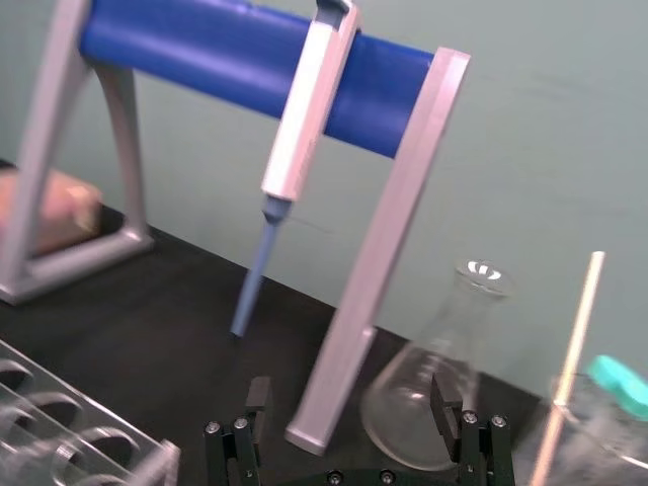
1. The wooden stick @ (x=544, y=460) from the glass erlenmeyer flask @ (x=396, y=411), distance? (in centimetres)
9.6 centimetres.
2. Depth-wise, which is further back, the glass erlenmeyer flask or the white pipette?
The glass erlenmeyer flask.
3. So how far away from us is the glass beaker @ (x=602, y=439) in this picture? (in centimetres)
24.2 centimetres.
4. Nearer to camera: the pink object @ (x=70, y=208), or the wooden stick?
The wooden stick.
